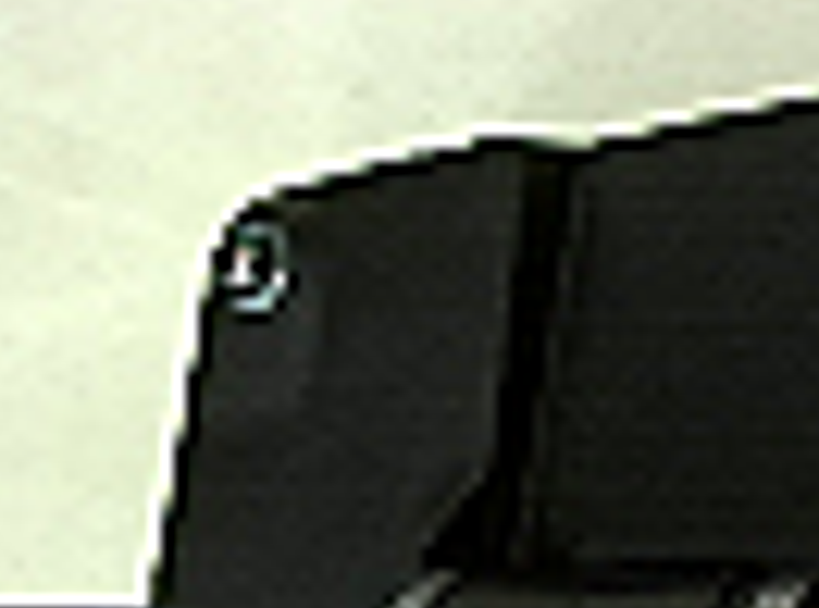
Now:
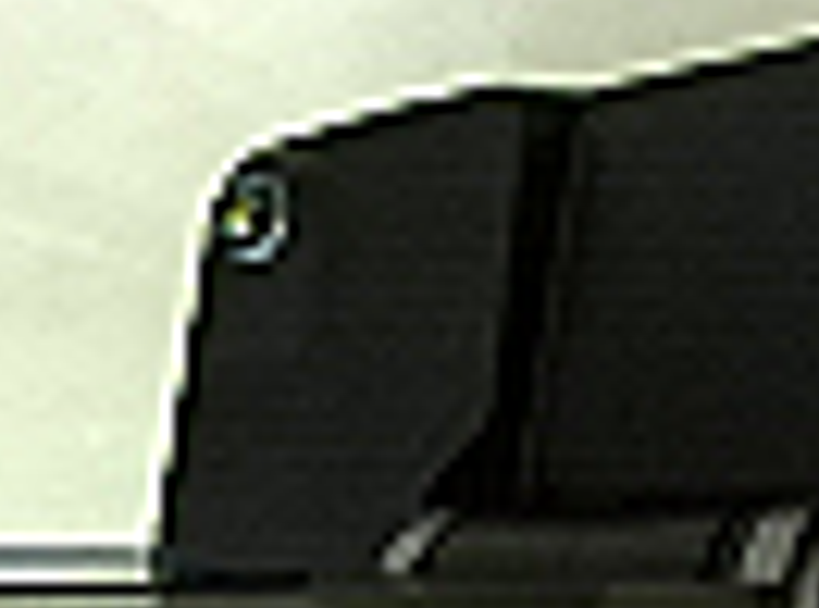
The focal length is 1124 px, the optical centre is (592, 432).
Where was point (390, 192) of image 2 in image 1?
[391, 244]
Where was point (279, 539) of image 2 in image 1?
[278, 591]
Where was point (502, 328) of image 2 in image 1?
[501, 384]
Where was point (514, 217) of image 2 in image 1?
[514, 272]
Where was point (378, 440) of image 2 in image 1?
[377, 494]
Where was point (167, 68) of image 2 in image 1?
[172, 101]
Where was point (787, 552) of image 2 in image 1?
out of view
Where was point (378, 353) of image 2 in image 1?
[378, 406]
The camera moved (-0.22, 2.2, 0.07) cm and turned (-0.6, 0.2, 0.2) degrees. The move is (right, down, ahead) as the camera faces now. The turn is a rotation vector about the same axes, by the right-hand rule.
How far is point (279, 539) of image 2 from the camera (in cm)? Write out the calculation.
Match in image 1: (278, 591)
Lens distortion: small
Corrected for the turn = (278, 591) rotated by (0.6, -0.2, -0.2) degrees = (275, 580)
Disparity in y = 580 - 539 = 41 px
Pixels from centre = 580 - 432 = 148 px
Depth = (focal length * move down - pixels from centre * move ahead) / disparity = (1124 * 2.2 - 148 * 0.07) / 41 = (2472.8 - 10.36) / 41 = 2462.44 / 41 = 60.1 cm
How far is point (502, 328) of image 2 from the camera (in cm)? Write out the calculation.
Match in image 1: (501, 384)
Lens distortion: small
Corrected for the turn = (501, 384) rotated by (0.6, -0.2, -0.2) degrees = (497, 373)
Disparity in y = 373 - 328 = 45 px
Pixels from centre = 373 - 432 = -59 px
Depth = (focal length * move down - pixels from centre * move ahead) / disparity = (1124 * 2.2 - (-59) * 0.07) / 45 = (2472.8 - (-4.13)) / 45 = 2476.93 / 45 = 55.0 cm
